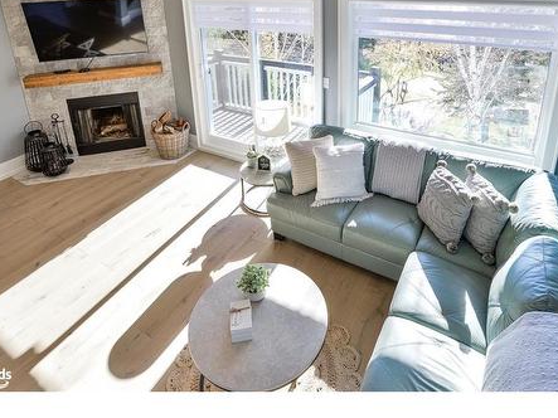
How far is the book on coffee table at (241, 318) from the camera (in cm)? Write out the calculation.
Endpoints: (241, 299), (240, 342)
Actual size: about 22.9 cm
Size in the image = sqrt((241 - 240)^2 + (342 - 299)^2) = 43 px
Focal length: about 420 px
Distance = focal length * actual size / size in the image = 420 * 22.9 / 43 = 223.7 cm
